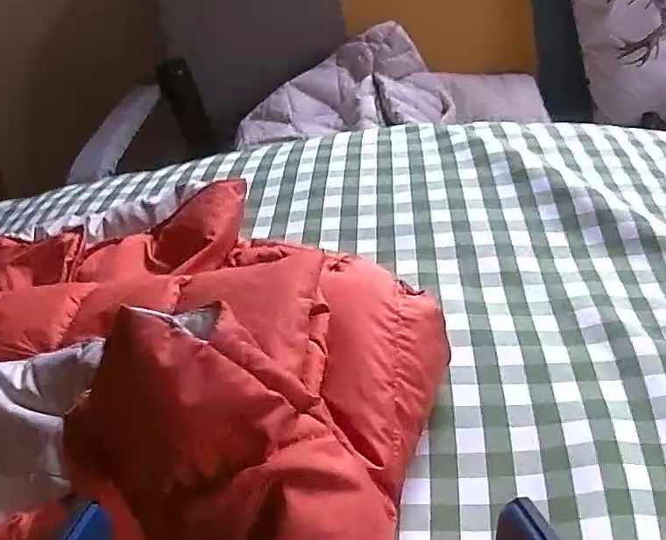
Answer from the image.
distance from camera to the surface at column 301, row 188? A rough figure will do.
48 cm

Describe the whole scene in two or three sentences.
A crumpled, puffy orange-red garment with a pale lining lies on a surface covered by a green and white checked cloth. Behind it are a pale quilted fabric, grey and yellow upholstery or panels, and part of a white patterned cushion. Two dark blue gripper tips poke in at the bottom edge.

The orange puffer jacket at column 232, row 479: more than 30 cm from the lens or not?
no

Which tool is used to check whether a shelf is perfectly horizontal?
A spirit level

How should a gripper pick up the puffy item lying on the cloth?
Pinch a raised fold of the fabric gently and lift slowly, so the thin shell doesn't snag or tear.

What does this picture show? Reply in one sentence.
It shows a puffy orange-red garment lying crumpled on a green and white checked cloth, seen from a gripper's camera.

